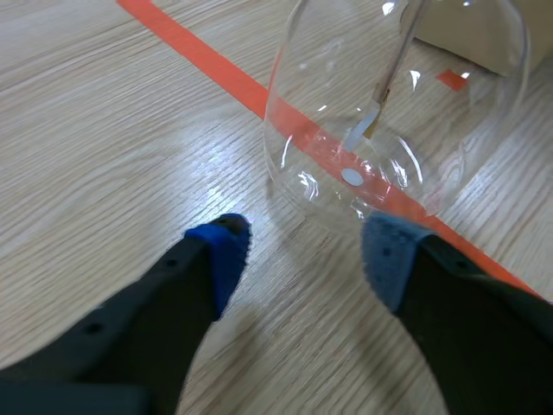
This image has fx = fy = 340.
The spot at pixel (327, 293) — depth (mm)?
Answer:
Approx. 147 mm.
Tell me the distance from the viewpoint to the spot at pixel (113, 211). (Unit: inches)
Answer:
Approx. 6.4 in.
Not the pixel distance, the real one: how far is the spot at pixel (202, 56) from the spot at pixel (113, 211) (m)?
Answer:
Approx. 0.125 m.
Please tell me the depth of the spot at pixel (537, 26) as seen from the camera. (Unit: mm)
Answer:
Approx. 203 mm.
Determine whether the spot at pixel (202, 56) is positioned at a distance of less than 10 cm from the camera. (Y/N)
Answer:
N.
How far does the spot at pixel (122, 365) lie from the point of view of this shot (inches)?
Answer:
Approx. 2.8 in.
